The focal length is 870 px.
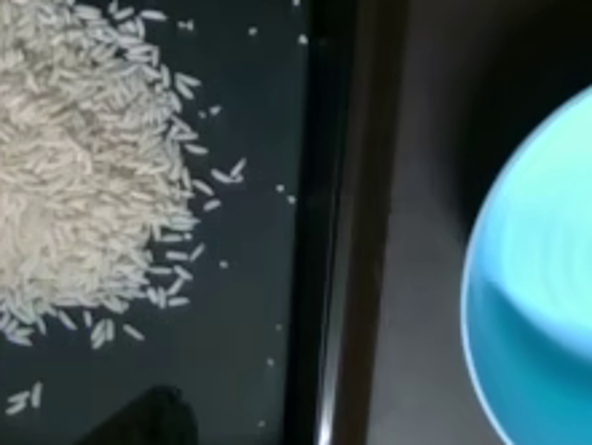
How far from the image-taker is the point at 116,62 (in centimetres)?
24.2

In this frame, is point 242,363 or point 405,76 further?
point 242,363

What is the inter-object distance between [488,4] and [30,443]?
0.590 feet

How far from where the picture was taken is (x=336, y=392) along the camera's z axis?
26.3cm

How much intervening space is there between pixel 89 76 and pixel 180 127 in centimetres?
2.7

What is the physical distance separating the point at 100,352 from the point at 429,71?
0.12 metres

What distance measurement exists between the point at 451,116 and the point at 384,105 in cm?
1.9

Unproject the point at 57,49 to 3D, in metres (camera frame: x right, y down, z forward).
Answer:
(-0.062, -0.046, 0.240)

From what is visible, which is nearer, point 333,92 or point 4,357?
point 333,92

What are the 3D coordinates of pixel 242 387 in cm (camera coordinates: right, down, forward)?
(-1.4, 4.7, 26.4)

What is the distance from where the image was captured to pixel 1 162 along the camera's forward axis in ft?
0.80

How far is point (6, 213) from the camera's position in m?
0.25

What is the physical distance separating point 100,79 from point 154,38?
1.8 centimetres

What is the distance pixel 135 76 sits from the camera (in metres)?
0.24

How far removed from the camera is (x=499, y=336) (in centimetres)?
24.3

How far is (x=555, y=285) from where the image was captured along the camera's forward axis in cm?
25.1

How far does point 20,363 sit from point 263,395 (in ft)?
0.22

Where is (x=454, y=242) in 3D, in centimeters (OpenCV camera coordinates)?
(4.6, 0.6, 25.1)

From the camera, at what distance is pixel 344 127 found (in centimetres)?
24.3

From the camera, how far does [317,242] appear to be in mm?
252
